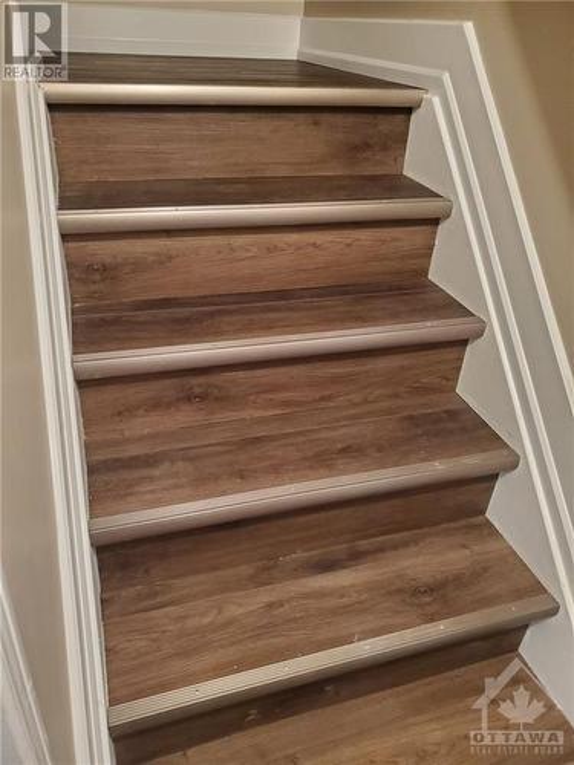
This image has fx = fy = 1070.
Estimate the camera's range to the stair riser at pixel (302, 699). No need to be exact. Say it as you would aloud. two hundred eighteen centimetres
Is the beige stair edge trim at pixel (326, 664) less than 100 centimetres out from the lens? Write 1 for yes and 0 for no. 0
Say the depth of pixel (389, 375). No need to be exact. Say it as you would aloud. two hundred forty-seven centimetres
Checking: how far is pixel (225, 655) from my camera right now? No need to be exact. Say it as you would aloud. two hundred eight centimetres
